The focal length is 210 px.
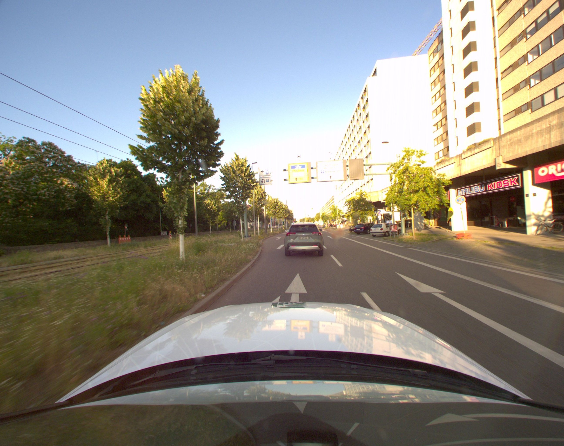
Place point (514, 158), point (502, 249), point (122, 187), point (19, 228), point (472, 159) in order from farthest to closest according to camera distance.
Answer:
point (19, 228) → point (122, 187) → point (472, 159) → point (514, 158) → point (502, 249)

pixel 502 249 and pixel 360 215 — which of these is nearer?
pixel 502 249

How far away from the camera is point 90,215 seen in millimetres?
29111

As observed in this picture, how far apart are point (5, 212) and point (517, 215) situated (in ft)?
187

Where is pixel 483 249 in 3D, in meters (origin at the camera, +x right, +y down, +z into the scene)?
(9.61, 1.35, 10.27)

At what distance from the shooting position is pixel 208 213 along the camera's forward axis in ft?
125

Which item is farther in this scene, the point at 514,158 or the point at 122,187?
the point at 122,187

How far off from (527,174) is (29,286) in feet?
78.1

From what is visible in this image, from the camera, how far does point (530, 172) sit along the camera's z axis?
13.7 meters

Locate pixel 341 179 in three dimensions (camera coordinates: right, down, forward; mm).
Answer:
(5170, -3873, 19755)

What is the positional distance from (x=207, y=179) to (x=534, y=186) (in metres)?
19.9

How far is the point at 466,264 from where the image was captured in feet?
24.6

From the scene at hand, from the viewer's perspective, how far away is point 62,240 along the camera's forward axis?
2511cm

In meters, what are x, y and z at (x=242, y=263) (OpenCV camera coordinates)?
(-1.61, 1.54, 7.87)

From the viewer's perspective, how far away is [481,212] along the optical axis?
27.4m

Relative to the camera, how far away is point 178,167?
8.09m

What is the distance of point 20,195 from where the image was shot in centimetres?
2073

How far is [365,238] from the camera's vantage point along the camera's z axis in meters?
21.4

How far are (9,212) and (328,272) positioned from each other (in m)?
41.1

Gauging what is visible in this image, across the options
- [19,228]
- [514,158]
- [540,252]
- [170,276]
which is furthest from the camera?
[19,228]

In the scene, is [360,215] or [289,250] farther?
[360,215]

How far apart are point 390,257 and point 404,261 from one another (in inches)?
48.3

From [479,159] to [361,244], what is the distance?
10648mm
